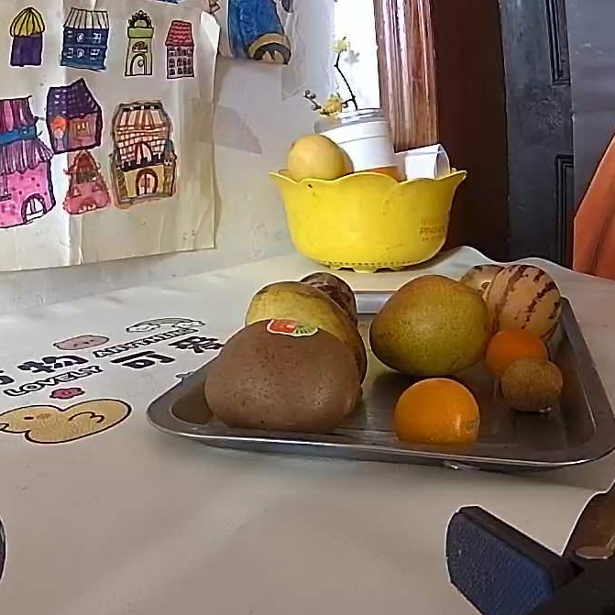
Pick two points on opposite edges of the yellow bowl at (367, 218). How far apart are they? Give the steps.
Physical size ≈ 16.6 cm
Edges: (288, 221), (448, 221)
Apparent size = 448 - 288 = 160 px
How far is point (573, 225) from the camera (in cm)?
87.0
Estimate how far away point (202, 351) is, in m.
0.446
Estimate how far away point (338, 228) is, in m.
0.664
